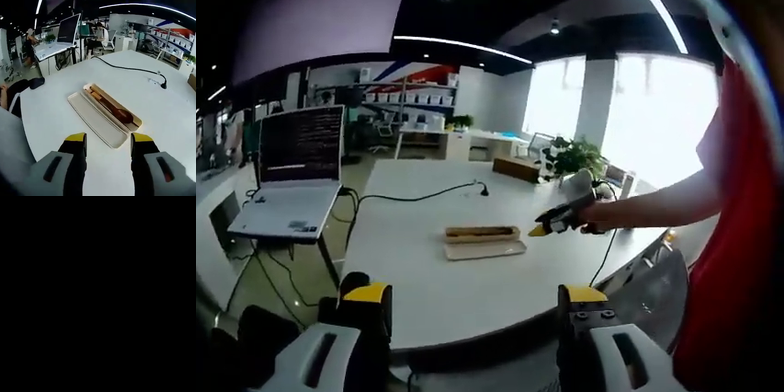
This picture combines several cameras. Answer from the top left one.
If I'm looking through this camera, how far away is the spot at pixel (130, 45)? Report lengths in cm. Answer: roughly 297.0 cm
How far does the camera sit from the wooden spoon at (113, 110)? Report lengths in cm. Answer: roughly 26.6 cm
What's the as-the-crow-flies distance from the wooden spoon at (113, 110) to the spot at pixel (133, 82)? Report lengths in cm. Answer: roughly 21.7 cm
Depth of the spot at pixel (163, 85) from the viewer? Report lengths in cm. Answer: roughly 38.1 cm
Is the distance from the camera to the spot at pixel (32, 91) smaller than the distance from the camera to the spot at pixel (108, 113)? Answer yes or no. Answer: no
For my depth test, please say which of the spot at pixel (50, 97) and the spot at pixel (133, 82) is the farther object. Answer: the spot at pixel (133, 82)
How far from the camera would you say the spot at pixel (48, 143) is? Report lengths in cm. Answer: roughly 19.6 cm
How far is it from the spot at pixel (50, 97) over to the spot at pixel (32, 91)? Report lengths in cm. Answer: roughly 14.9 cm
